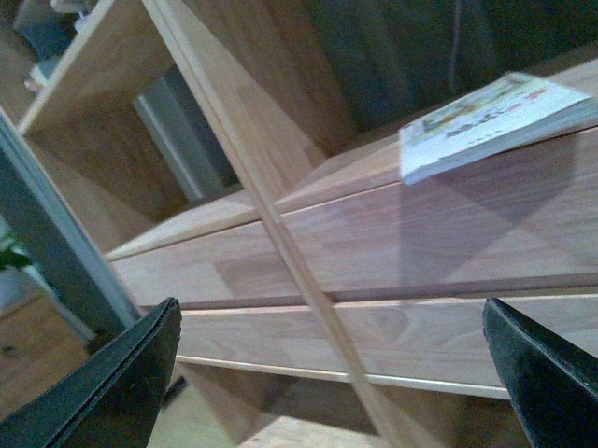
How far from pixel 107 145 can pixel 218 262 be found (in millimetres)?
534

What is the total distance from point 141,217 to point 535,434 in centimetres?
101.0

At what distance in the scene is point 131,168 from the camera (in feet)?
3.200

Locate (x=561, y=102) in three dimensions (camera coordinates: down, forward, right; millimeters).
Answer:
(-93, 272, 193)

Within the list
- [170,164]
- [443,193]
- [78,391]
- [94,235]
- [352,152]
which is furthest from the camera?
[170,164]

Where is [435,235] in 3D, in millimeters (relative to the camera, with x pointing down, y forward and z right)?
(8, 388, 143)

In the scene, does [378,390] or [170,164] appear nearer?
[378,390]

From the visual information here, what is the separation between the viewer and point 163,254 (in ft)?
2.388

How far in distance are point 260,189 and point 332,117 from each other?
0.226 m

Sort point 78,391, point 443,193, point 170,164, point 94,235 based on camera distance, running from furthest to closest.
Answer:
1. point 170,164
2. point 94,235
3. point 443,193
4. point 78,391

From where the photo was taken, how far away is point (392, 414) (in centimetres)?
61.7

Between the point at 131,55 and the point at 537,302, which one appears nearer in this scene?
the point at 537,302

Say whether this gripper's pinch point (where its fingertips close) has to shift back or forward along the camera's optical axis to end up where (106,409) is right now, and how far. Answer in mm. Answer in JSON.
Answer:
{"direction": "back", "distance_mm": 32}

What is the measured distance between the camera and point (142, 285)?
0.852 metres

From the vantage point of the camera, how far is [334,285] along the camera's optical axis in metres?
0.515

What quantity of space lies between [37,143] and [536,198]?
0.960 meters

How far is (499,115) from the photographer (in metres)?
0.319

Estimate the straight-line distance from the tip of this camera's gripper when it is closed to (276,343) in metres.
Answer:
0.602

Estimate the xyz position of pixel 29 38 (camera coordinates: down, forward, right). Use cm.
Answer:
(-41.9, 81.3, -59.4)

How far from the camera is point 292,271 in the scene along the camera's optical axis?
541 mm

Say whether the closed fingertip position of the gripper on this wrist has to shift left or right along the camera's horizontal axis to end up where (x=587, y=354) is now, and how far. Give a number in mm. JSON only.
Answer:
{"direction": "right", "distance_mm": 51}

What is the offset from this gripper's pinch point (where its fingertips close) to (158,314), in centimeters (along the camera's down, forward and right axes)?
(-0.2, -1.2, -4.1)

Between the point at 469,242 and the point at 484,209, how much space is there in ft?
0.132

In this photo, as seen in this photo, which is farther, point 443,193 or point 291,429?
point 291,429

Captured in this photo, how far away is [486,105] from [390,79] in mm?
377

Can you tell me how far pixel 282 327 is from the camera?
0.631 meters

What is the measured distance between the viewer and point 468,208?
1.159 feet
